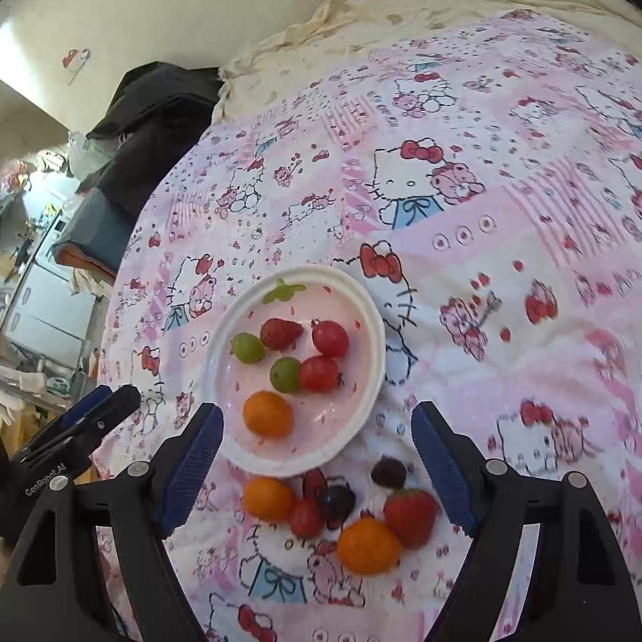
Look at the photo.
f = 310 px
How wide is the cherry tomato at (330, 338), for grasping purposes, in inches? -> 1.2 inches.
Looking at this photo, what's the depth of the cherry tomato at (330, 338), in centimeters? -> 25.2 centimeters.
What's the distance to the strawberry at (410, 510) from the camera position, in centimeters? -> 15.8 centimeters.
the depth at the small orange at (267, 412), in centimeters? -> 24.5 centimeters.
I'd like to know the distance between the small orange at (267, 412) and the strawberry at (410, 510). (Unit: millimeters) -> 138 millimeters.
